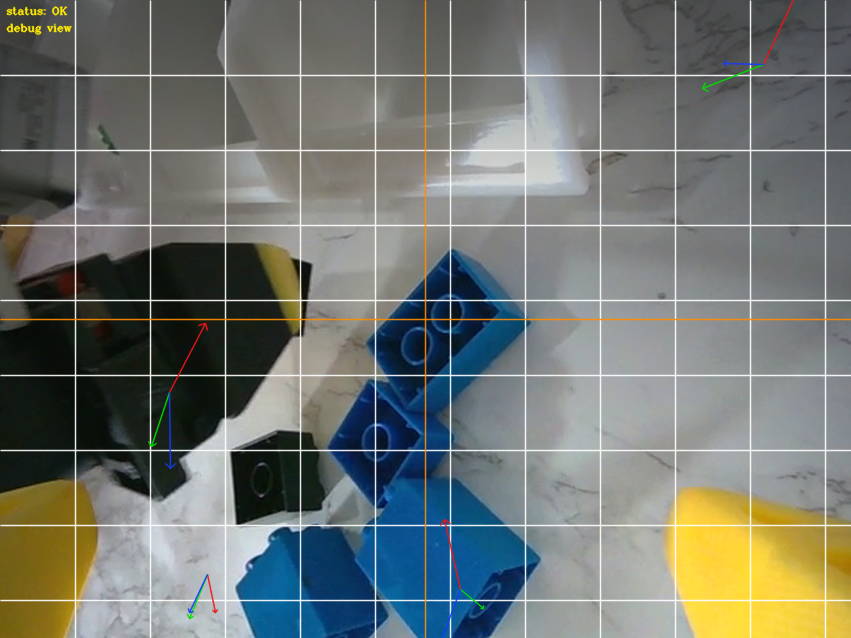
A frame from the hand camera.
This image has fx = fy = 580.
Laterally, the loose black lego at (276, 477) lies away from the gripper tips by 4.1 centimeters to the left.
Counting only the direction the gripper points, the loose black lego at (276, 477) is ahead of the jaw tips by 10.7 centimeters.
